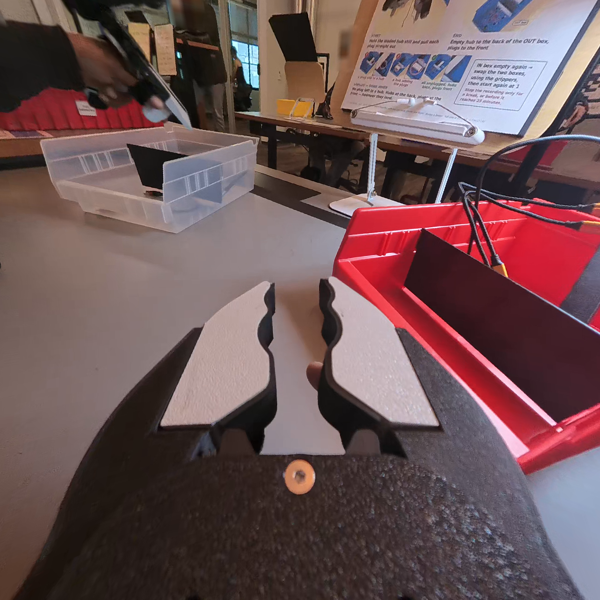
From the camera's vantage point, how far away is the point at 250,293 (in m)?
0.114

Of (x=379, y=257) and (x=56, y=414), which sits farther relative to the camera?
(x=379, y=257)

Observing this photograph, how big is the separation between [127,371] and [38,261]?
232mm

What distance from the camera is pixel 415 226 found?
0.272 metres

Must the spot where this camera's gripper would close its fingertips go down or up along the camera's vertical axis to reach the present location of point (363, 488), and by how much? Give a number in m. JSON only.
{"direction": "down", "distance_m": 0.044}

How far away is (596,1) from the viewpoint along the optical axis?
0.909 feet

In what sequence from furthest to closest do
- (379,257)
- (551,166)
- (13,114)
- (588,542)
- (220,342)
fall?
(551,166) → (13,114) → (379,257) → (588,542) → (220,342)

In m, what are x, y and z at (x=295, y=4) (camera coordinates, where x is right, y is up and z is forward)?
(-0.078, 4.763, 4.054)

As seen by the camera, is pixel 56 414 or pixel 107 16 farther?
pixel 107 16

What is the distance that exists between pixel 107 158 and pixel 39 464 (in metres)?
0.491

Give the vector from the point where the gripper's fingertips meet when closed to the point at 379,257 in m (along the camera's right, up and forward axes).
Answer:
(0.088, 0.038, 0.132)

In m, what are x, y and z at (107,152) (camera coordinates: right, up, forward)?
(-0.338, 0.259, 0.443)

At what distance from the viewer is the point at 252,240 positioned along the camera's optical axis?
0.395 meters

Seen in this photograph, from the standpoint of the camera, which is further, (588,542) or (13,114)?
(13,114)

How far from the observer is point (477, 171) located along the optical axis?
1.342 m

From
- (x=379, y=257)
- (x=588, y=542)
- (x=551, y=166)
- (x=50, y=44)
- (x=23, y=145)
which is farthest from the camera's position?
(x=551, y=166)

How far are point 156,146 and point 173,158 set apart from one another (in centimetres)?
12.2

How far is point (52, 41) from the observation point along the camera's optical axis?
0.325 meters

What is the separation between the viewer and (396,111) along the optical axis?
40.6 cm

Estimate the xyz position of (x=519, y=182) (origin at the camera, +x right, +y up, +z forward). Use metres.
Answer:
(0.880, 0.473, 1.009)

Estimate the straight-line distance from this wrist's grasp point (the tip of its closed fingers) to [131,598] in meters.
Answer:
0.122

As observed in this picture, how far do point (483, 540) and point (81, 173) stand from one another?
1.958ft

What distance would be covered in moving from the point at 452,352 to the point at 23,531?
31.9cm

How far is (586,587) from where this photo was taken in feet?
0.428

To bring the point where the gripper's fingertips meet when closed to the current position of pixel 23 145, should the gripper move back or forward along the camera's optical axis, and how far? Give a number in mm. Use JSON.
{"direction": "forward", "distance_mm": 412}

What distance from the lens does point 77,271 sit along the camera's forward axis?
299 mm

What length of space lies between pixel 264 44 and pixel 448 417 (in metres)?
5.828
